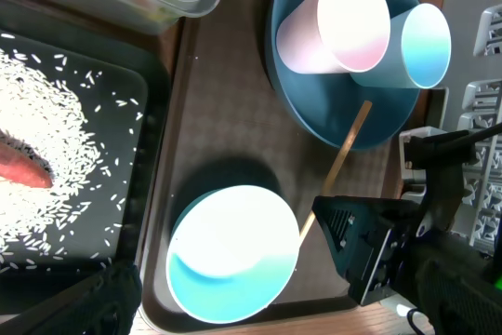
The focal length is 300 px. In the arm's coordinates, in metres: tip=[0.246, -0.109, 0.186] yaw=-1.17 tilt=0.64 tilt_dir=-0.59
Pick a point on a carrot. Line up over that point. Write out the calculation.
Carrot: pixel (15, 162)
Going straight down, the gripper lands at: (159, 184)
Error right in the picture ≈ -0.090 m
Error up in the picture ≈ 0.024 m
Picture right, in the arm's axes = (cos(yaw), sin(yaw)) = (cos(-1.17), sin(-1.17)) = (0.390, -0.921)
Picture up, in the arm's axes = (-sin(yaw), cos(yaw)) = (0.921, 0.390)
Move = error right · picture right + error up · picture up = -0.090 · (0.390, -0.921) + 0.024 · (0.921, 0.390) = (-0.013, 0.092) m
Goal = tip + move = (0.246, -0.109) + (-0.013, 0.092) = (0.233, -0.017) m
Distance to move = √((-0.013)² + 0.092²) = 0.093 m
Lined up already (within 0.02 m)? 0.093 ≥ 0.02, so no
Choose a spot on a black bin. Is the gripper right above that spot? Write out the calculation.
Black bin: pixel (137, 187)
Going straight down, the gripper lands at: (159, 184)
Error right in the picture ≈ -0.016 m
Error up in the picture ≈ -0.002 m
Picture right, in the arm's axes = (cos(yaw), sin(yaw)) = (cos(-1.17), sin(-1.17)) = (0.390, -0.921)
Picture up, in the arm's axes = (-sin(yaw), cos(yaw)) = (0.921, 0.390)
Move = error right · picture right + error up · picture up = -0.016 · (0.390, -0.921) + (-0.002) · (0.921, 0.390) = (-0.008, 0.014) m
Goal = tip + move = (0.246, -0.109) + (-0.008, 0.014) = (0.238, -0.095) m
Distance to move = √((-0.008)² + 0.014²) = 0.016 m
Lined up (within 0.02 m)? 0.016 < 0.02, so yes
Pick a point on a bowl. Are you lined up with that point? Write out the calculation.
Bowl: pixel (233, 251)
Going straight down, the gripper lands at: (159, 184)
Error right in the picture ≈ 0.068 m
Error up in the picture ≈ -0.073 m
Picture right, in the arm's axes = (cos(yaw), sin(yaw)) = (cos(-1.17), sin(-1.17)) = (0.390, -0.921)
Picture up, in the arm's axes = (-sin(yaw), cos(yaw)) = (0.921, 0.390)
Move = error right · picture right + error up · picture up = 0.068 · (0.390, -0.921) + (-0.073) · (0.921, 0.390) = (-0.041, -0.091) m
Goal = tip + move = (0.246, -0.109) + (-0.041, -0.091) = (0.205, -0.200) m
Distance to move = √((-0.041)² + (-0.091)²) = 0.100 m
Lined up (within 0.02 m)? 0.100 ≥ 0.02, so no
